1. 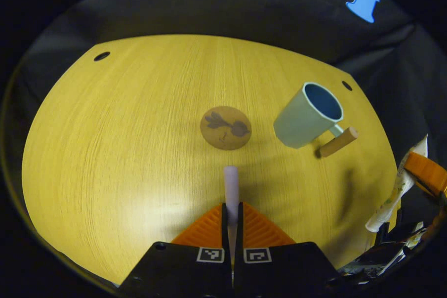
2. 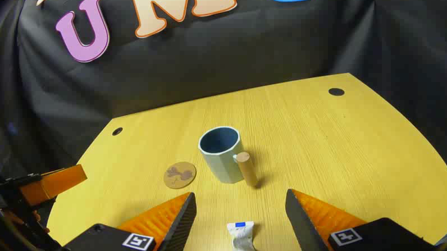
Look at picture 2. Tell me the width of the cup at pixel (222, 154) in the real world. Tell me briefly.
Best guess: 7 cm.

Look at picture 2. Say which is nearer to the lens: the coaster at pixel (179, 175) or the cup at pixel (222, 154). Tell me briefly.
Closer: the cup

